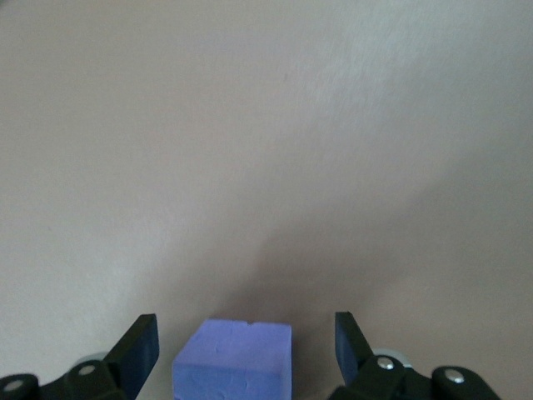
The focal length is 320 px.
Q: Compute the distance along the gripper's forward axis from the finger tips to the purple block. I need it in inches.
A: 0.3 inches.
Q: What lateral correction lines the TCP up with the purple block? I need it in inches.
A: 0.3 inches left.
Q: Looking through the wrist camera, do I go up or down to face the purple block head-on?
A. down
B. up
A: A.
